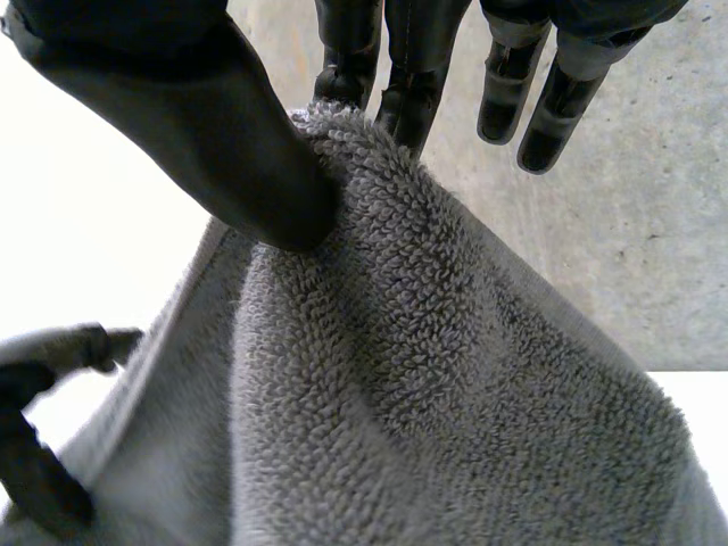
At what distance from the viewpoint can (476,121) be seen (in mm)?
647

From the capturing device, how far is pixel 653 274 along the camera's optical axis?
1.786 ft

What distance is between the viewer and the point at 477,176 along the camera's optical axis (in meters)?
0.660

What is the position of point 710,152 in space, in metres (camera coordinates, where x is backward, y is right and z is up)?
(-0.493, 0.389, 0.129)

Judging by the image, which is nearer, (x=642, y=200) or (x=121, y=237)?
(x=642, y=200)

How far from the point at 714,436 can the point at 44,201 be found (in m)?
1.043

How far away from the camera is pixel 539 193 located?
0.611 meters

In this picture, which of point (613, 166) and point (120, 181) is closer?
point (613, 166)

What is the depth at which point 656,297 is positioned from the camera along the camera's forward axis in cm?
54.6

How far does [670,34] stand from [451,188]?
12.37 inches

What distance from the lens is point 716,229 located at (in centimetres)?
50.1

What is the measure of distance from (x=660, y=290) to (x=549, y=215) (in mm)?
161

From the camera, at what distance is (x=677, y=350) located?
0.542 meters

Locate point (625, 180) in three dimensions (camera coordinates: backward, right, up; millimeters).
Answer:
(-547, 326, 109)

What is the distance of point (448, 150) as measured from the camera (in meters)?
0.681

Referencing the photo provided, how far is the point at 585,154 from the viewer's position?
22.37 inches

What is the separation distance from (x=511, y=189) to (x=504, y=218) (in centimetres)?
4.3

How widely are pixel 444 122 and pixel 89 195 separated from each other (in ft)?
2.198

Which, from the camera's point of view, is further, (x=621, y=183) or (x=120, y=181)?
(x=120, y=181)

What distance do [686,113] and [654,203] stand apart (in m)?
0.103

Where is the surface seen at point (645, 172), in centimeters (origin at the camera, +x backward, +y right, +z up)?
(-53.2, 34.2, 11.6)
